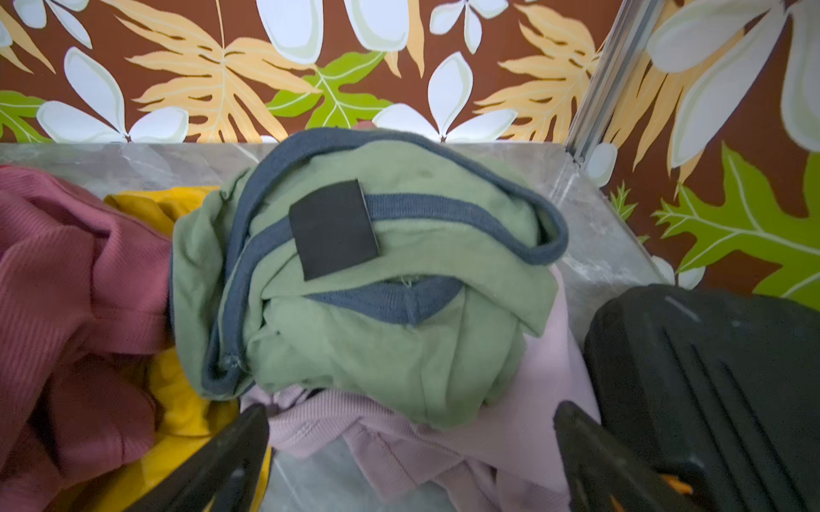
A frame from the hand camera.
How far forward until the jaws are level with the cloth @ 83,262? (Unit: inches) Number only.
2.7
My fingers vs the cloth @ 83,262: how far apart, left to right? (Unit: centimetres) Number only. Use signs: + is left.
16.3
